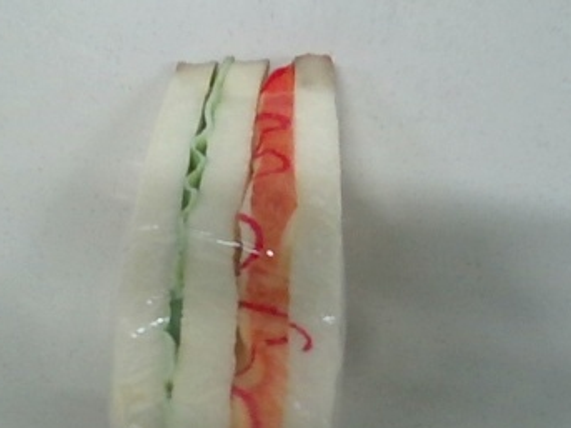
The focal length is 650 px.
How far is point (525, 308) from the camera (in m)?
0.205
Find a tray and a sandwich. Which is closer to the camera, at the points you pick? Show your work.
Tray: at (543, 195), depth: about 19.5 cm
Sandwich: at (235, 313), depth: about 14.5 cm
Compare the depths: 14.5 < 19.5
Closer to the camera: sandwich
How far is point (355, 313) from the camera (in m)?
0.210
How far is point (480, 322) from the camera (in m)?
0.208
